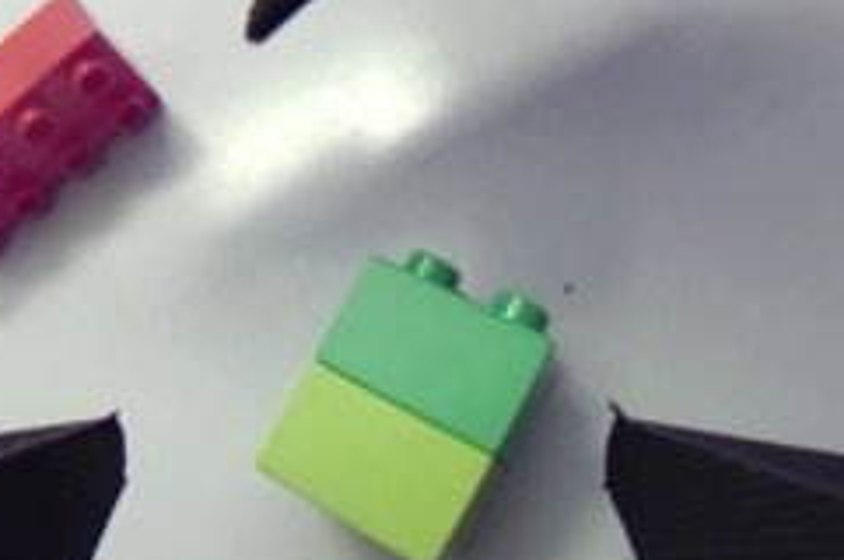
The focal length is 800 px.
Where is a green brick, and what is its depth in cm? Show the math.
Position in the image: (362, 460)
Opposite edges: (281, 413), (464, 517)
Size in the image = sqrt((464 - 281)**2 + (517 - 413)**2) = 210 px
True size ~ 3.1 cm
Distance = focal length * true size / size in the image = 800 * 3.1 / 210 = 11.8 cm
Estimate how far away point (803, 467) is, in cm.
6.8
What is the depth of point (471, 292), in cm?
14.9
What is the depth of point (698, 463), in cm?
8.4
